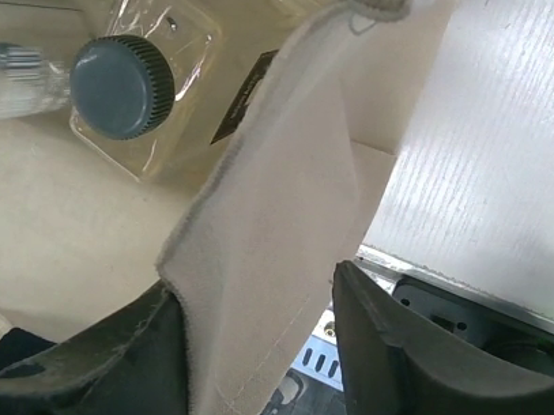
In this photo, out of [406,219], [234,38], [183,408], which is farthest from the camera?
[406,219]

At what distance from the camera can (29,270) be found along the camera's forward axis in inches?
8.25

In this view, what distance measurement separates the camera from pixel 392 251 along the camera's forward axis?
36.2cm

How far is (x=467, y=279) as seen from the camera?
1.148 feet

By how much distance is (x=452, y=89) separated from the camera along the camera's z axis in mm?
312

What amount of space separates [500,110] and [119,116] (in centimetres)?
22.4

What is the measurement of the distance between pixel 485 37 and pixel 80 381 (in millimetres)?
293

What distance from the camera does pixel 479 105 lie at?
31.0cm

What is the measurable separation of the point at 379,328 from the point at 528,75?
0.255 metres

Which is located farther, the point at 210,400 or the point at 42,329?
the point at 42,329

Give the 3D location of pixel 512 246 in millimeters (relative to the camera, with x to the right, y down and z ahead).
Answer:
(148, 25, 332)

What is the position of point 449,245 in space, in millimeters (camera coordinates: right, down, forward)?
(113, 25, 346)

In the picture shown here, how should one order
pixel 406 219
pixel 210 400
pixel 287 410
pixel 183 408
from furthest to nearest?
pixel 287 410 → pixel 406 219 → pixel 210 400 → pixel 183 408

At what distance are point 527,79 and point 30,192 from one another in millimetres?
265

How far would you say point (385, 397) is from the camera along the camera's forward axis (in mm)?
85

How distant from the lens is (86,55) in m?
0.177

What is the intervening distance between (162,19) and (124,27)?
0.048 ft

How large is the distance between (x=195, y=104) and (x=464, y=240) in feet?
0.719

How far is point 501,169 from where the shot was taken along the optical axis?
31.8 centimetres

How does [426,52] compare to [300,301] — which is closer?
[300,301]

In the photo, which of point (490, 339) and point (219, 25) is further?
point (490, 339)

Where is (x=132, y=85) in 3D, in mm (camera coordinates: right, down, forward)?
(-48, -41, 177)

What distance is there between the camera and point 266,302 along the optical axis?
0.587 feet
